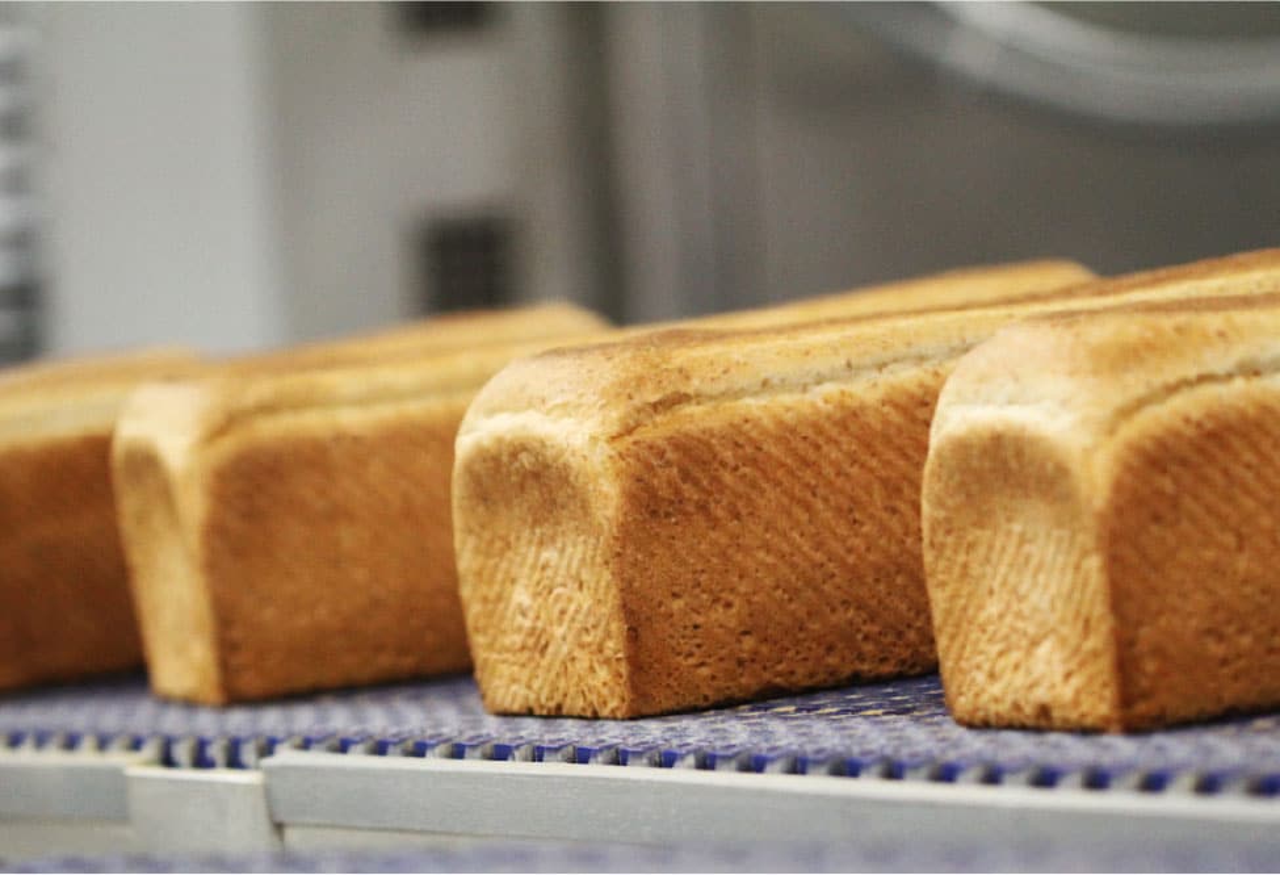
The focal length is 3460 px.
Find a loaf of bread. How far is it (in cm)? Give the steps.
Location: (706, 511)
Endpoints: (470, 611), (1074, 296)
Size in pixels = √((1074 − 470)² + (611 − 296)²) = 681 px
Physical size ≈ 22.0 cm
Distance = focal length × physical size / size in pixels = 3460 × 22.0 / 681 = 111.8 cm
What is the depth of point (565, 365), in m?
1.13
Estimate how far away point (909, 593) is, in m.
1.14
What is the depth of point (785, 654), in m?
1.11
